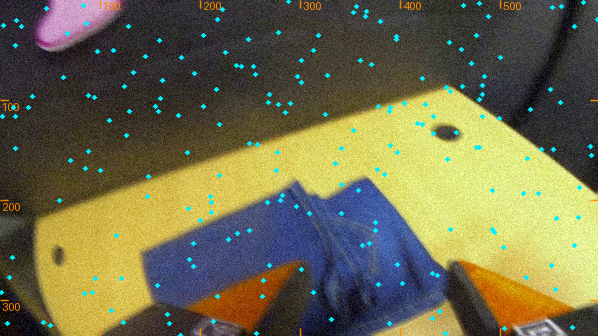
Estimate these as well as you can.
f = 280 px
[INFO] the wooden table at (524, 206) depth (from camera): 30.6 cm
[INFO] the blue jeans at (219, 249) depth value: 36.9 cm
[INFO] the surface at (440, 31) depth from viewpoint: 37.8 cm
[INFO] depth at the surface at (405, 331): 24.4 cm
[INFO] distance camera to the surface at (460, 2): 32.7 cm
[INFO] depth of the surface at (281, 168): 46.0 cm
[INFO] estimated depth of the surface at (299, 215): 37.5 cm
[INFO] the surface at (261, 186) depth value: 44.0 cm
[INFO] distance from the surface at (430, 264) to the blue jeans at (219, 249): 27.3 cm
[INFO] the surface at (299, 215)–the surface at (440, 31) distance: 40.9 cm
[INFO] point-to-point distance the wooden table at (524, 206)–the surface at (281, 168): 38.8 cm
